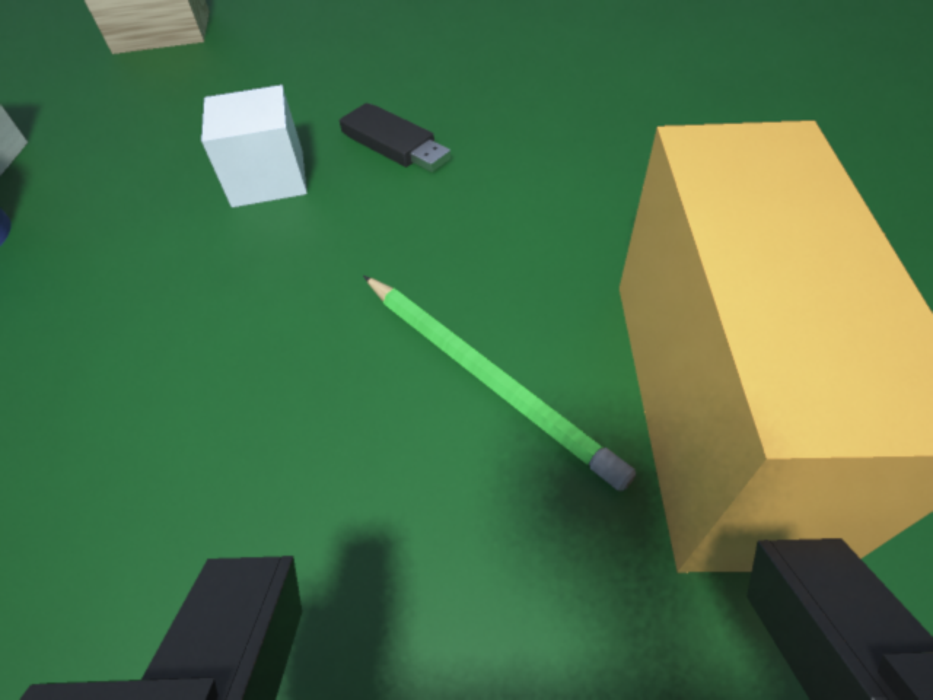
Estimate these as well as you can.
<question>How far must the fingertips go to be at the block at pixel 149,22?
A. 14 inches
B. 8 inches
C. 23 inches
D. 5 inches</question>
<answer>A.</answer>
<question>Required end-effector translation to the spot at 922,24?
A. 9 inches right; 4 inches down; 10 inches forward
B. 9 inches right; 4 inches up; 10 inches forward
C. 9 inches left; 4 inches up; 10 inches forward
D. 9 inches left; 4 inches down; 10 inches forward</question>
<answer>B.</answer>
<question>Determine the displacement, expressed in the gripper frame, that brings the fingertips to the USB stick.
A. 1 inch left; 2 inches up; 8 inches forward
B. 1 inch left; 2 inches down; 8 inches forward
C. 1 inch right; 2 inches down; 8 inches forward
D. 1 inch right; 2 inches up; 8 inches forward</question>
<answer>A.</answer>
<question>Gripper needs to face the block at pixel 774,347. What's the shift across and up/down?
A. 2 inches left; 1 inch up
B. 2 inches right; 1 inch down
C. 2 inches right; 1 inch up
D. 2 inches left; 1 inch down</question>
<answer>C.</answer>
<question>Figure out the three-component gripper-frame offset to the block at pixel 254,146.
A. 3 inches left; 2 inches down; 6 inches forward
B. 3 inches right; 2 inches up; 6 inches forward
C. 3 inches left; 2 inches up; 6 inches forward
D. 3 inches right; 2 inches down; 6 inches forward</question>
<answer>C.</answer>
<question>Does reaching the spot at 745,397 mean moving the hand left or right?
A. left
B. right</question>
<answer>B.</answer>
